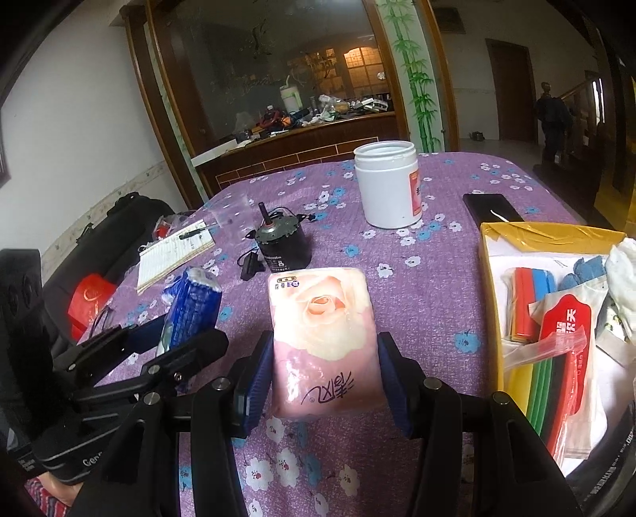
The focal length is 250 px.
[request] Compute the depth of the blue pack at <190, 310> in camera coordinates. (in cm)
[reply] Maybe 11.3 centimeters.
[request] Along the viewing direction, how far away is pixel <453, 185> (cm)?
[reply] Looks like 38.4 centimeters.
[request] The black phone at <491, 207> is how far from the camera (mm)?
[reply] Maybe 292 millimeters.
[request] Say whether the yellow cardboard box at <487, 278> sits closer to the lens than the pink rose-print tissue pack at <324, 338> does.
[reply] no
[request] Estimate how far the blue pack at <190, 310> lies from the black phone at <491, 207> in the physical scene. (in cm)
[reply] My estimate is 38.2 centimeters.
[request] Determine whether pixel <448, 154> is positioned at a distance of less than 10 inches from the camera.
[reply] no
